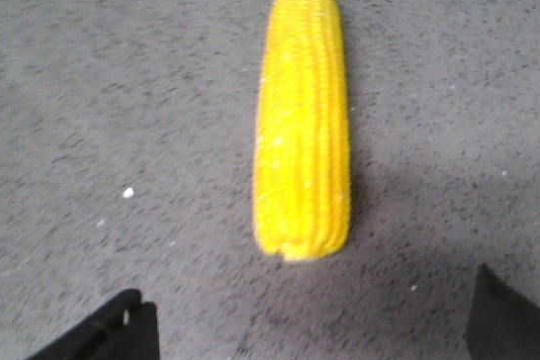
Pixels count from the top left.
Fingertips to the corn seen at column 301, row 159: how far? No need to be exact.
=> 14 cm, roughly.
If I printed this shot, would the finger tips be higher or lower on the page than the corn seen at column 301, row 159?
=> The finger tips are lower in the shot.
